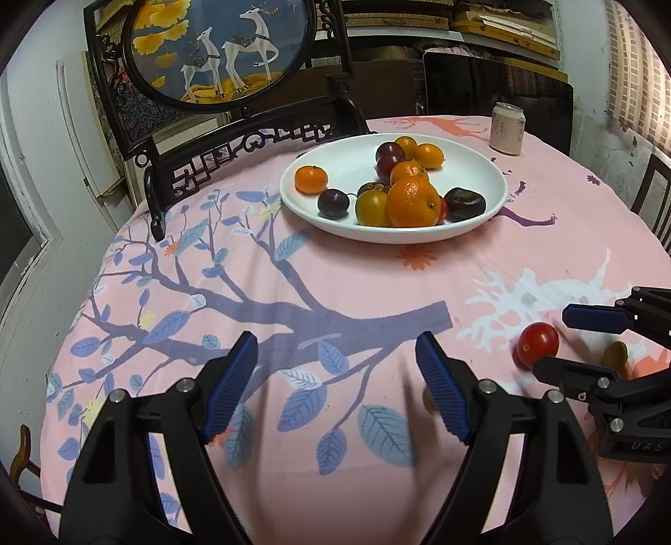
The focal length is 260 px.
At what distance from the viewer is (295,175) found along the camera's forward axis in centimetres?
28.2

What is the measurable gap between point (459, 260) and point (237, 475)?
228 mm

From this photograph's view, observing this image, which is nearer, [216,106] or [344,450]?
[344,450]

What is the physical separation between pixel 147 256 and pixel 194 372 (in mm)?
212

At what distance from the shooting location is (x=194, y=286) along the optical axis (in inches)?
8.73

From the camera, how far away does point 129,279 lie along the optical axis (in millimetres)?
250

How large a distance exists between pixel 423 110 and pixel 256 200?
1.04m

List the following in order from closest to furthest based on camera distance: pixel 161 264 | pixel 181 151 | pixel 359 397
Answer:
pixel 359 397 → pixel 161 264 → pixel 181 151

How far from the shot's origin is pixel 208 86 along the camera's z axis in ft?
0.90

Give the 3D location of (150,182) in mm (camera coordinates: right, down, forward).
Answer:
(-268, -121, 289)

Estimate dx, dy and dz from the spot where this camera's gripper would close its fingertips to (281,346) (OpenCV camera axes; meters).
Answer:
(-0.036, 0.020, 0.035)

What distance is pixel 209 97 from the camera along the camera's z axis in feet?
0.94

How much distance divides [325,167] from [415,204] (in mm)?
191

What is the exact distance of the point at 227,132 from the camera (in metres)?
0.34

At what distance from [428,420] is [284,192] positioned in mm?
234

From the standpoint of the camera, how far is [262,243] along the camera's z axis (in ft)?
0.81

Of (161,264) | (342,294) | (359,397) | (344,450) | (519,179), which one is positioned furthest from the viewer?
(519,179)

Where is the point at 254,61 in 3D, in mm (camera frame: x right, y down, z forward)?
(-123, -313, 288)

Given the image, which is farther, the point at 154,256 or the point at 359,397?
the point at 154,256

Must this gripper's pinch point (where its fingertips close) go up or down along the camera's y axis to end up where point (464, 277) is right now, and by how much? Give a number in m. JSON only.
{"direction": "up", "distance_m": 0.026}

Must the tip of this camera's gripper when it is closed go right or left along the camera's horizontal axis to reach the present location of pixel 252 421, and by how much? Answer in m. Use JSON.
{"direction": "left", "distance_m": 0.050}

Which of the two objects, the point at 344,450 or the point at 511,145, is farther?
the point at 511,145

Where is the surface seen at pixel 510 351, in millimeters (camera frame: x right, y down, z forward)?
(118, 58, 138)

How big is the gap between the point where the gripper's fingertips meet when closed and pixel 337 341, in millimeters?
38

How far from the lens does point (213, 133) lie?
327 mm

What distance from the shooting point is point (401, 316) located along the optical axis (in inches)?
6.84

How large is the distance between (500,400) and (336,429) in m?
0.10
